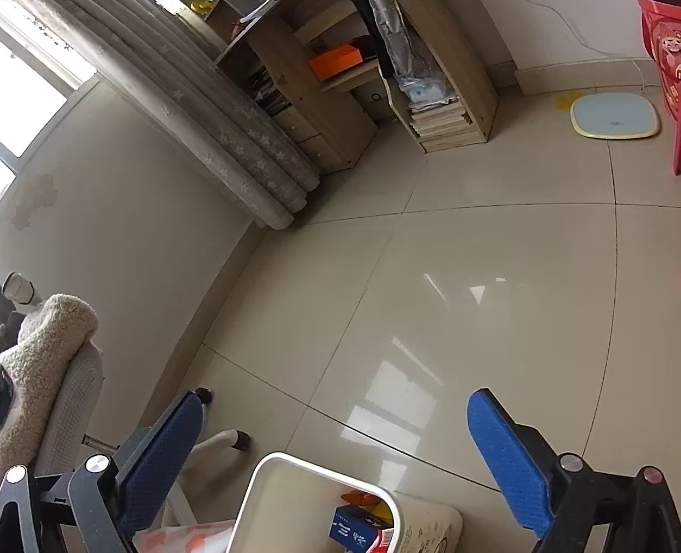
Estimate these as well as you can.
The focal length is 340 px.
Prompt: The surface at [87, 286] or the surface at [570, 276]: which one is farther away from the camera?
Response: surface at [87, 286]

Prompt: Is the surface at [292, 247] less than 70 inches out from the lens? Return a boolean.
Response: True

Prompt: Judging from the image, how far is the surface at [381, 176] from the surface at [323, 77] (inches)?
Response: 19.7

Prompt: i need the depth for the surface at [381, 176]
In inches, please.
Response: 45.7

Prompt: Checking: how far is the surface at [323, 77] from my camera right now (inches)?
Response: 46.8

Prompt: Can you tell me which is farther away, the surface at [91, 321] or the surface at [333, 519]?
Response: surface at [91, 321]

